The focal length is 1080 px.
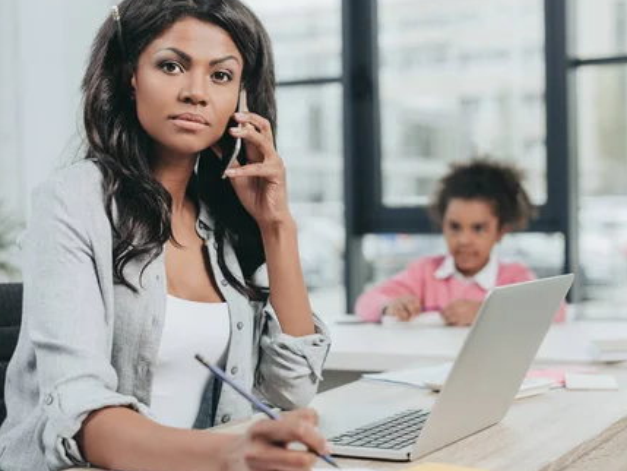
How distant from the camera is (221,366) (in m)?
1.55

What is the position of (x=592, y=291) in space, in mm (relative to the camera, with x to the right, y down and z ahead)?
(1117, 225, 4353)

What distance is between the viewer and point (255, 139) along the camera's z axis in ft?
5.04

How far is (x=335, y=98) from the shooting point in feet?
15.6

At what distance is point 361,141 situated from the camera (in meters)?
4.70

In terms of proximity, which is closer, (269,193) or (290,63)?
(269,193)

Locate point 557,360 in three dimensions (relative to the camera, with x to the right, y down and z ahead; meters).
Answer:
(0.48, 0.25, 2.13)

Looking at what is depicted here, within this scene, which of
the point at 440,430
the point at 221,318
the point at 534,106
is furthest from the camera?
the point at 534,106

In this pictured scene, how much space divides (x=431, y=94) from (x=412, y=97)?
87 millimetres

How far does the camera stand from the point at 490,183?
3464 millimetres

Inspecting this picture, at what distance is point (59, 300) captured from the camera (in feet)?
4.24

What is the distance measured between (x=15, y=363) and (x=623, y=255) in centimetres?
330

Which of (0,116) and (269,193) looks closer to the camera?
(269,193)

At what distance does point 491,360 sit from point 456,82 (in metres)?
3.41

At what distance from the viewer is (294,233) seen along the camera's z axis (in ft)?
5.30

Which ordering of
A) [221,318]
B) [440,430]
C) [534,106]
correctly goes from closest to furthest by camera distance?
[440,430]
[221,318]
[534,106]

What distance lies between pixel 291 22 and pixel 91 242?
361 centimetres

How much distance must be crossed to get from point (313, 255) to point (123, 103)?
328cm

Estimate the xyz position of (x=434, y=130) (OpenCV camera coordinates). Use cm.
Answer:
(52, -45, 461)

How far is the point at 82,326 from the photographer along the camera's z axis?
4.20ft

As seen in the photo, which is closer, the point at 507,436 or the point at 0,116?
the point at 507,436

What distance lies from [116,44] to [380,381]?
0.74 metres

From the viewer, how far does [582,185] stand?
4376mm
